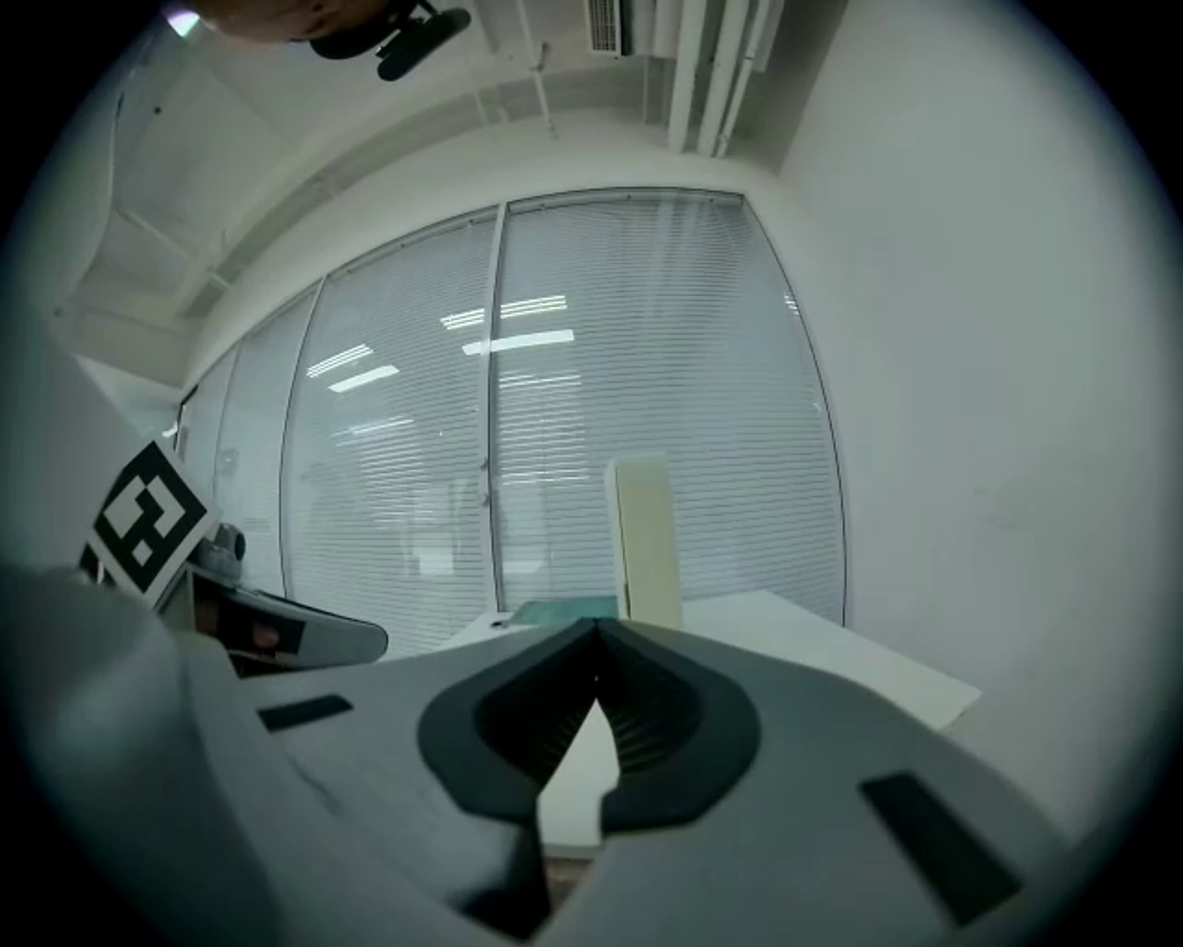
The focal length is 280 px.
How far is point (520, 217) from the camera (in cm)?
93.0
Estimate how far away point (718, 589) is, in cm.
71.8
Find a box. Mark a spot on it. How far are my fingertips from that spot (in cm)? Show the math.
Where the fingertips would meet: pixel (577, 604), depth ≈ 10.7 cm
Box: pixel (646, 542), depth ≈ 27.2 cm
Forward = object depth − fingertip depth = 27.2 − 10.7 = 16.5 cm
Right of the fingertips ≈ 5.9 cm
Down from the fingertips ≈ 1.6 cm
Total distance = √(forward² + right² + down²) = √(16.5² + 5.9² + 1.6²) = 17.6 cm
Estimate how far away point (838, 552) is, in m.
0.696
